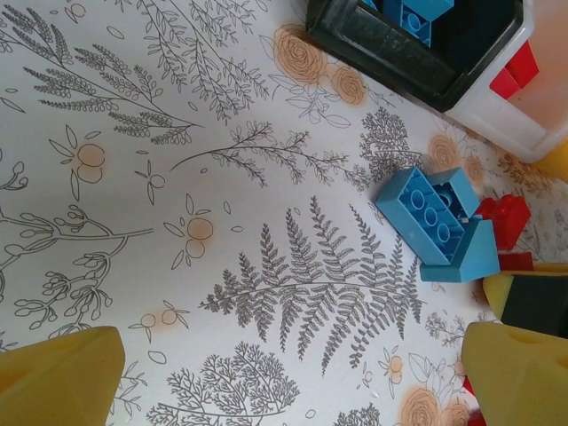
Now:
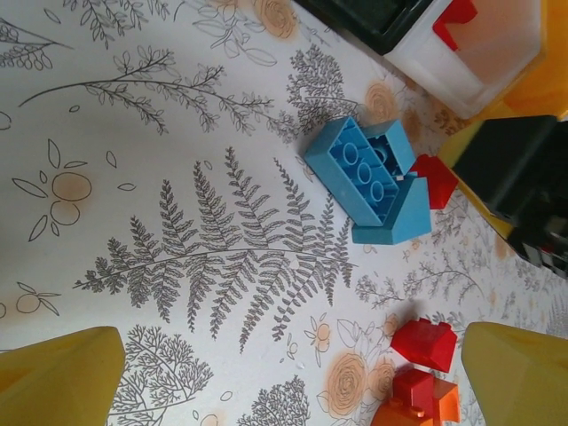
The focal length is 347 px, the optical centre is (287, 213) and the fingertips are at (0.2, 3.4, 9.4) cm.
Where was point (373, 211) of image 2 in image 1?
[440, 251]
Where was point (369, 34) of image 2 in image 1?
[431, 96]
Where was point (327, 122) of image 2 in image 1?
[394, 172]
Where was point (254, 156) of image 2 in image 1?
[333, 203]
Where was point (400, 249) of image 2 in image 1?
[468, 289]
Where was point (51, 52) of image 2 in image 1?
[190, 131]
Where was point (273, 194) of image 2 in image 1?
[349, 235]
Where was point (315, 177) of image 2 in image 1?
[385, 220]
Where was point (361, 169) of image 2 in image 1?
[428, 212]
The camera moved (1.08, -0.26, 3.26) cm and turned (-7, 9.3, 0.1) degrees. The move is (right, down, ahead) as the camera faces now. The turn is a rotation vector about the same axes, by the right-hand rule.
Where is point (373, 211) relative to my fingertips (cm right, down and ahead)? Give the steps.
Match in image 1: (440, 251)
Lens distortion: small
Without the rotation = (440, 251) rotated by (7, -9.3, -0.1) degrees = (376, 207)
Parallax in y = 207 − 211 = -4 px, too small to triangulate
Depth ≈ 20.8 cm
Right of the camera = (x − centre x) × depth ÷ focal length = (373 − 287) × 20.8 ÷ 347 = 5.2 cm
Down from the camera = (y − centre y) × depth ÷ focal length = (211 − 213) × 20.8 ÷ 347 = -0.1 cm
Offset = (right, down, depth) − fingertips = (5.2, -0.1, 20.8) − (0.2, 3.4, 9.4) = (5.0, -3.5, 11.4) cm
Would the fingertips close on that exact spot? no
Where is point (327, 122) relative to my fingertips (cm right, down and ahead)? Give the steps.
Match in image 1: (394, 172)
Lens distortion: small
Without the rotation = (394, 172) rotated by (7, -9.3, -0.1) degrees = (336, 130)
Parallax in x = 336 − 327 = 9 px, too small to triangulate
Depth ≈ 21.1 cm
Right of the camera = (x − centre x) × depth ÷ focal length = (327 − 287) × 21.1 ÷ 347 = 2.4 cm
Down from the camera = (y − centre y) × depth ÷ focal length = (122 − 213) × 21.1 ÷ 347 = -5.5 cm
Offset = (right, down, depth) − fingertips = (2.4, -5.5, 21.1) − (0.2, 3.4, 9.4) = (2.2, -8.9, 11.7) cm
Would the fingertips close on that exact spot? no
